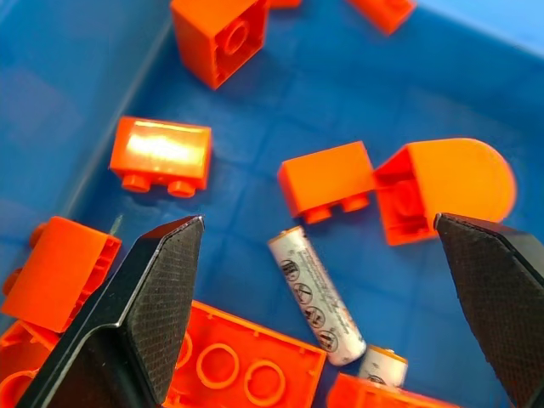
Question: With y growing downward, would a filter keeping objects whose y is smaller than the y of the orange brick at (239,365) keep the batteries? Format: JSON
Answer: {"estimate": "yes"}

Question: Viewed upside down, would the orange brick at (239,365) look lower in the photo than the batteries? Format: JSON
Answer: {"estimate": "no"}

